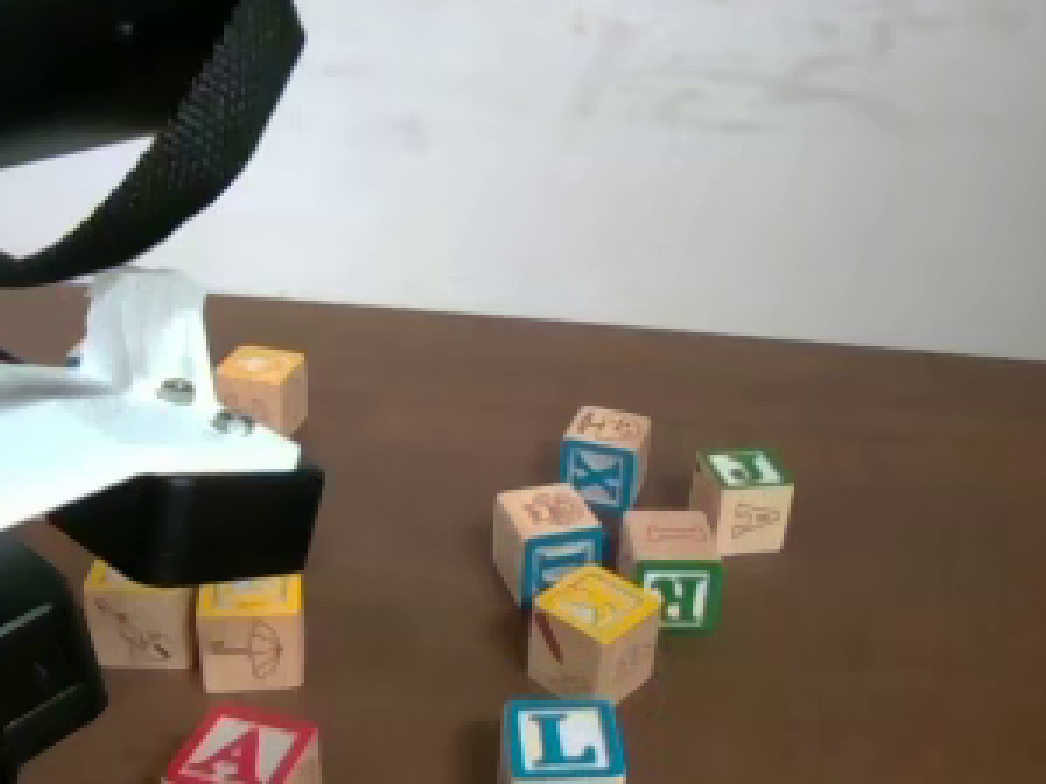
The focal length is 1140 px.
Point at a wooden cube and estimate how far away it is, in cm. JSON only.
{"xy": [596, 617], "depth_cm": 35.0}
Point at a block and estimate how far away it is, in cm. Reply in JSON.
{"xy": [246, 768], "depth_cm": 28.5}
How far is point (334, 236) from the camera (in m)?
0.615
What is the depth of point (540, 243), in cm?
61.3
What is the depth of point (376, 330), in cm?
60.2
